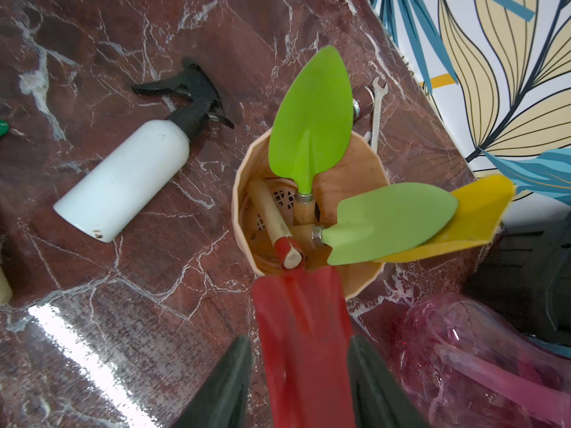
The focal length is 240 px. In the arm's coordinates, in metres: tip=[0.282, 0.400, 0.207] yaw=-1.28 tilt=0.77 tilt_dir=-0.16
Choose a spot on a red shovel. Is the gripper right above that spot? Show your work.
Red shovel: pixel (303, 333)
Where the gripper would land: (262, 317)
Gap right in the image ~ 0.024 m
Gap up in the image ~ -0.009 m
Image right, in the arm's axes = (cos(yaw), sin(yaw)) = (cos(-1.28), sin(-1.28)) = (0.287, -0.958)
Image up, in the arm's axes = (-sin(yaw), cos(yaw)) = (0.958, 0.287)
Move = gap right * image right + gap up * image up = 0.024 * (0.287, -0.958) + (-0.009) * (0.958, 0.287) = (-0.002, -0.026) m
Goal = tip + move = (0.282, 0.400) + (-0.002, -0.026) = (0.280, 0.374) m
Distance to move = sqrt((-0.002)**2 + (-0.026)**2) = 0.026 m
Lined up (within 0.02 m)? 0.026 >= 0.02, so no
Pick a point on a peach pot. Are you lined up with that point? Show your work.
Peach pot: pixel (363, 273)
Where the gripper would land: (262, 317)
Gap right in the image ~ 0.084 m
Gap up in the image ~ 0.025 m
Image right, in the arm's axes = (cos(yaw), sin(yaw)) = (cos(-1.28), sin(-1.28)) = (0.287, -0.958)
Image up, in the arm's axes = (-sin(yaw), cos(yaw)) = (0.958, 0.287)
Move = gap right * image right + gap up * image up = 0.084 * (0.287, -0.958) + 0.025 * (0.958, 0.287) = (0.048, -0.073) m
Goal = tip + move = (0.282, 0.400) + (0.048, -0.073) = (0.330, 0.327) m
Distance to move = sqrt(0.048**2 + (-0.073)**2) = 0.087 m
Lined up (within 0.02 m)? 0.087 >= 0.02, so no
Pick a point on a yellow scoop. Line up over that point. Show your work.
Yellow scoop: pixel (478, 215)
Where the gripper would land: (262, 317)
Gap right in the image ~ 0.107 m
Gap up in the image ~ 0.058 m
Image right, in the arm's axes = (cos(yaw), sin(yaw)) = (cos(-1.28), sin(-1.28)) = (0.287, -0.958)
Image up, in the arm's axes = (-sin(yaw), cos(yaw)) = (0.958, 0.287)
Move = gap right * image right + gap up * image up = 0.107 * (0.287, -0.958) + 0.058 * (0.958, 0.287) = (0.086, -0.086) m
Goal = tip + move = (0.282, 0.400) + (0.086, -0.086) = (0.368, 0.314) m
Distance to move = sqrt(0.086**2 + (-0.086)**2) = 0.122 m
Lined up before the move (within 0.02 m)? 0.122 >= 0.02, so no
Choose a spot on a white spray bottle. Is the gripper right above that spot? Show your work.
White spray bottle: pixel (122, 178)
Where the gripper would land: (262, 317)
Gap right in the image ~ -0.107 m
Gap up in the image ~ 0.097 m
Image right, in the arm's axes = (cos(yaw), sin(yaw)) = (cos(-1.28), sin(-1.28)) = (0.287, -0.958)
Image up, in the arm's axes = (-sin(yaw), cos(yaw)) = (0.958, 0.287)
Move = gap right * image right + gap up * image up = -0.107 * (0.287, -0.958) + 0.097 * (0.958, 0.287) = (0.062, 0.130) m
Goal = tip + move = (0.282, 0.400) + (0.062, 0.130) = (0.344, 0.530) m
Distance to move = sqrt(0.062**2 + 0.130**2) = 0.144 m
Lined up (within 0.02 m)? 0.144 >= 0.02, so no
